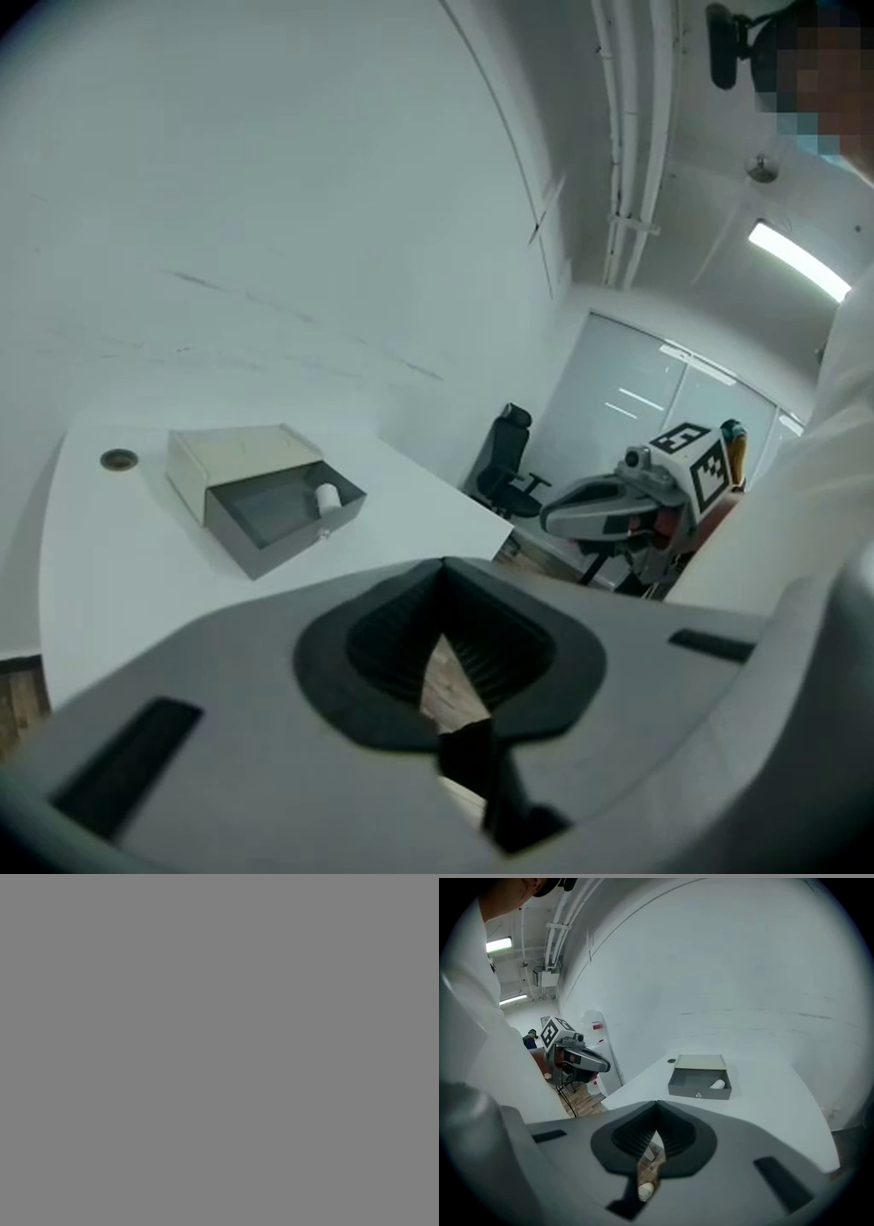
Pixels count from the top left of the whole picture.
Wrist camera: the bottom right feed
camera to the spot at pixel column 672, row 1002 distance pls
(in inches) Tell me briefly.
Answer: Looks like 23.6 in.
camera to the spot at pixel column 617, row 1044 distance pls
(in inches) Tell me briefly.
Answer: Looks like 40.5 in.
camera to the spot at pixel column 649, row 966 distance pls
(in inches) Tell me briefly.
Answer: Looks like 22.9 in.
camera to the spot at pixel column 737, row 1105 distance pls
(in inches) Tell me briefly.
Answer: Looks like 10.2 in.
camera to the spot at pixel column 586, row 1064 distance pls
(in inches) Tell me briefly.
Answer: Looks like 7.6 in.
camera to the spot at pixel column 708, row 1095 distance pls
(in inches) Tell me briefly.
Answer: Looks like 11.8 in.
